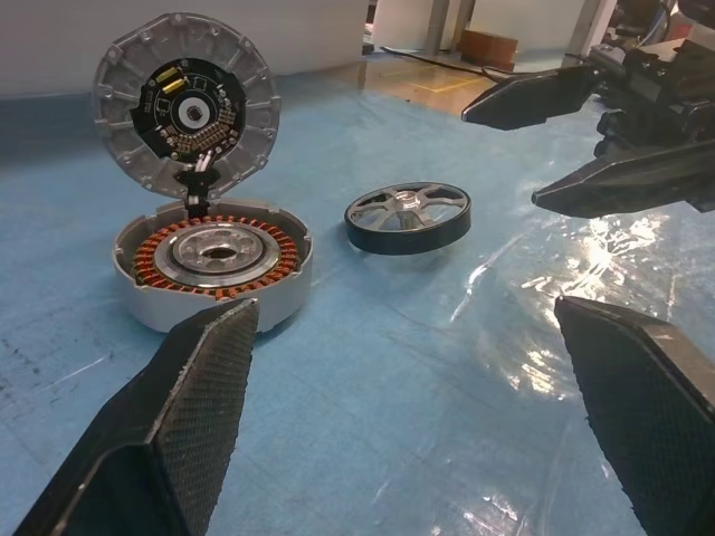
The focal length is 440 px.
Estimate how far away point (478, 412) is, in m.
0.187
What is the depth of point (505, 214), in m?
0.358
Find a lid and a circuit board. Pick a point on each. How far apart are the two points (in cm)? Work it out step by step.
Lid: at (184, 89), depth: about 21.7 cm
Circuit board: at (190, 114), depth: about 22.4 cm
Gap across the image: about 1.0 cm
Depth gap = 22.4 - 21.7 = 0.7 cm
Straight-line distance = sqrt(gap across the image^2 + depth gap^2) = sqrt(1.0^2 + 0.7^2) = 1.2 cm
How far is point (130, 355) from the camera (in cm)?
19.1
